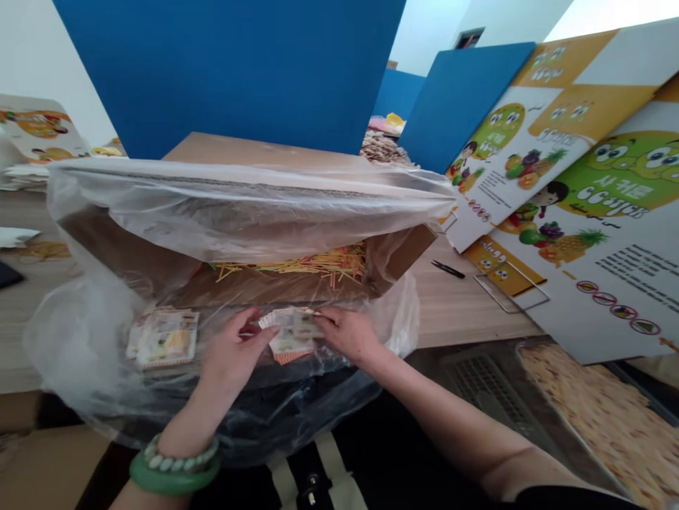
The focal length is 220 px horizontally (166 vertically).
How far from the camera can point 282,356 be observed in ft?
1.18

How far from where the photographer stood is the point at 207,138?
17.43 inches

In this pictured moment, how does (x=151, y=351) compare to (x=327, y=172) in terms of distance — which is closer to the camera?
(x=327, y=172)

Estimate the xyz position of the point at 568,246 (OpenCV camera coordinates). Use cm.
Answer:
(50.1, -2.4, 48.7)

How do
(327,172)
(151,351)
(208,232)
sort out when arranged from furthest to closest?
(151,351), (327,172), (208,232)

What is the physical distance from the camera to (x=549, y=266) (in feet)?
1.71

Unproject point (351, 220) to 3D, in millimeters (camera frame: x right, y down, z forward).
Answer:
(11, -43, 210)

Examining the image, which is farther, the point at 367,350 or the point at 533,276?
the point at 533,276

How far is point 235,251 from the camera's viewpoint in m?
0.20

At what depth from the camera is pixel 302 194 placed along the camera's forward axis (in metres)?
0.22

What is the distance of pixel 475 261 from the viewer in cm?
69.3

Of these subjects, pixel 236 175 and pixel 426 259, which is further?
pixel 426 259

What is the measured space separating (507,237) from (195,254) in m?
0.71

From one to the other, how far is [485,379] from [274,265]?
39.03 inches

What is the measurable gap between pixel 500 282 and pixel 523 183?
0.34 metres

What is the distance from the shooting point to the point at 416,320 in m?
0.42

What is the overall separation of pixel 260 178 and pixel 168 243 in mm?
114

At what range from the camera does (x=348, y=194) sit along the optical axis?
0.779 feet

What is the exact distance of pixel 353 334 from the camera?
305 millimetres

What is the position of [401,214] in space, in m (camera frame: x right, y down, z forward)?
(0.068, -0.059, 0.241)

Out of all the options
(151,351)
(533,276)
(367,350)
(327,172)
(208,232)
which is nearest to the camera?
(208,232)

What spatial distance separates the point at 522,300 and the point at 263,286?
25.59 inches

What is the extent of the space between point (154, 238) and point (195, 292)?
0.29 meters
